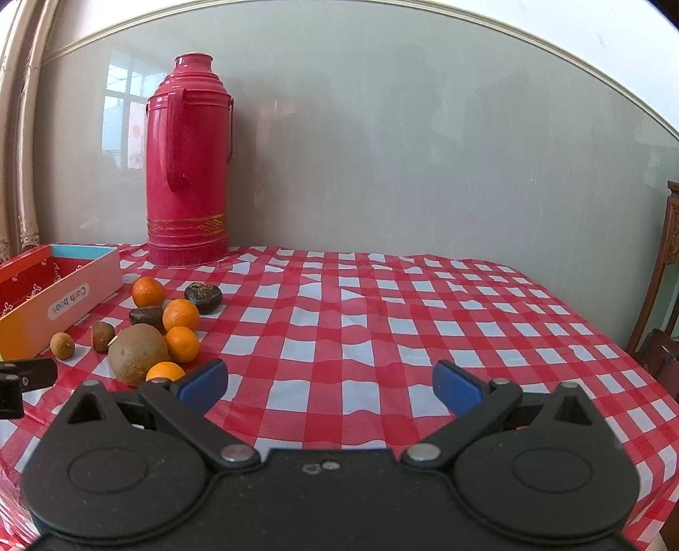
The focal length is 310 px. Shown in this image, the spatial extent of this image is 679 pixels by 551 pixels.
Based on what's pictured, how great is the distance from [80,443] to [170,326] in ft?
0.831

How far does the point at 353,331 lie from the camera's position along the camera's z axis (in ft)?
1.086

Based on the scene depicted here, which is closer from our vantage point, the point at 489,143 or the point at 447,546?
the point at 447,546

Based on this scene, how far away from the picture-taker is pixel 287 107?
1.747ft

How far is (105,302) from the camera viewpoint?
0.342 m

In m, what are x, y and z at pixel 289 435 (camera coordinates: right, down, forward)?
(-0.029, 0.100, 0.196)

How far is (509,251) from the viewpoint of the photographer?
62.5 cm

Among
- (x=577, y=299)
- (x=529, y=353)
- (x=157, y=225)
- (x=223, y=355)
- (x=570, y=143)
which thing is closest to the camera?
(x=223, y=355)

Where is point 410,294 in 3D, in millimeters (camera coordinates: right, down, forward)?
(113, 9, 442)

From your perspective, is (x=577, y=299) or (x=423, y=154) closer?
(x=423, y=154)

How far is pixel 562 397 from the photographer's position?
0.071 metres

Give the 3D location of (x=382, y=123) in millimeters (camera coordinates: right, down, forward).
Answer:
(99, -315, 542)

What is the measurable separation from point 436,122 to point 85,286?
0.646m

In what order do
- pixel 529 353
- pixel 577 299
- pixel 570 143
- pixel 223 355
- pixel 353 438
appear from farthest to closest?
1. pixel 577 299
2. pixel 570 143
3. pixel 529 353
4. pixel 223 355
5. pixel 353 438

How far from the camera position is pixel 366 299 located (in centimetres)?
39.3

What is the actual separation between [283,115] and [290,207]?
0.612 feet

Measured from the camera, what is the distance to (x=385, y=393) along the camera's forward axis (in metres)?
0.241

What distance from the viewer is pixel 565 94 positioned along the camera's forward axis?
480 mm

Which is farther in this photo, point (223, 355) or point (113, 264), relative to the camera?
point (113, 264)

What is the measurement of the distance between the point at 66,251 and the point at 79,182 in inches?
13.72

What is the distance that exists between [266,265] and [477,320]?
30.9 cm

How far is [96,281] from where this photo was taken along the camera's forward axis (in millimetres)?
326

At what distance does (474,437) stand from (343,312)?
30.9cm
